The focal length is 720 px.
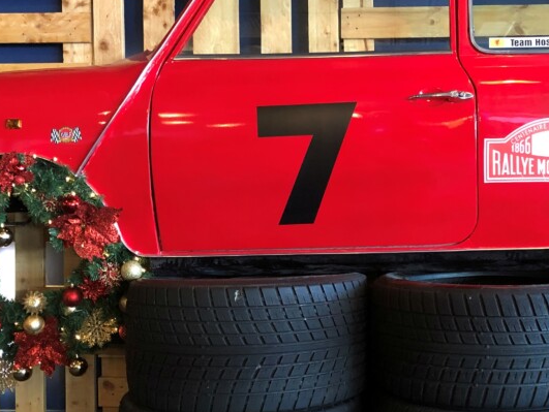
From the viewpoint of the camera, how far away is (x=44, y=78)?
8.14 feet

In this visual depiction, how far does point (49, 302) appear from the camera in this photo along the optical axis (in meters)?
2.53

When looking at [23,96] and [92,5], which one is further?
[92,5]

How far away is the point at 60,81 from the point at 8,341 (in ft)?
2.91

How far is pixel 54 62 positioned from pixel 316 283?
170 cm

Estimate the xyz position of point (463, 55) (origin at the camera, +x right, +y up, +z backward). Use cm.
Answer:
(61, 49, -226)

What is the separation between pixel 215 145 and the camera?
2286mm

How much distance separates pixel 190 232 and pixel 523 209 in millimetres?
1059

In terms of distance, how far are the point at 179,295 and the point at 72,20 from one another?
1.53 m

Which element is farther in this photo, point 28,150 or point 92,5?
point 92,5

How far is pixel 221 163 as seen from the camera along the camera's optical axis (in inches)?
89.8

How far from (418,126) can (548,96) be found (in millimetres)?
425

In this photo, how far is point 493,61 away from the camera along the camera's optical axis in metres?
2.24

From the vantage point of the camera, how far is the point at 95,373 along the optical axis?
2.90m

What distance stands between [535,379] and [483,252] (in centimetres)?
52

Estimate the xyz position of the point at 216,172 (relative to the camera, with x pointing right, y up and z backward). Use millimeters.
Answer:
(-176, 104, -2288)

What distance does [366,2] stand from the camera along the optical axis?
8.96 ft

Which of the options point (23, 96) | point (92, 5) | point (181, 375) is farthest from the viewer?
point (92, 5)

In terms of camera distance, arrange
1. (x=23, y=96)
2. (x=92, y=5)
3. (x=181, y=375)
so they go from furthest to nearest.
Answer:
(x=92, y=5), (x=23, y=96), (x=181, y=375)

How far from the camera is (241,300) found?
2000mm

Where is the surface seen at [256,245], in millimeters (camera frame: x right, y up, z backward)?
(-52, -125, -2310)

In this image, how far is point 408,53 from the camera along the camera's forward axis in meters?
2.33
